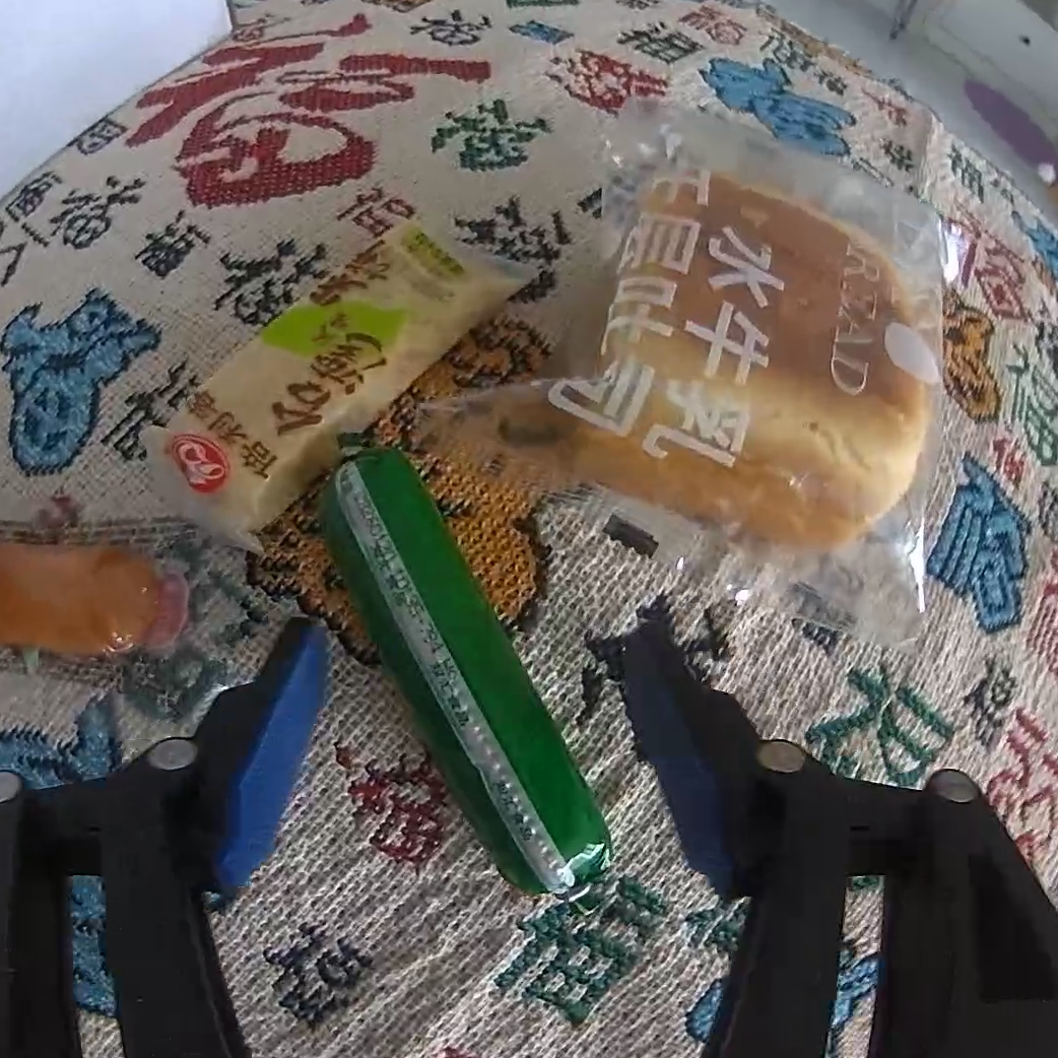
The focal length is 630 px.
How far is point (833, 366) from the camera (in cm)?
10.0
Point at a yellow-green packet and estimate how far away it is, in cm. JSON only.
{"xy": [338, 378], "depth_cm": 13.0}
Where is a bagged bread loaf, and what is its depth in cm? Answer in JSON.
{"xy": [775, 368], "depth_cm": 9.9}
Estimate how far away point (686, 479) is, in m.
0.109
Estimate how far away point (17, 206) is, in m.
0.173
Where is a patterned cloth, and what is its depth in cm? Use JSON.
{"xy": [632, 797], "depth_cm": 11.5}
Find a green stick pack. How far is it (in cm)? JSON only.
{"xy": [450, 652], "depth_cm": 10.4}
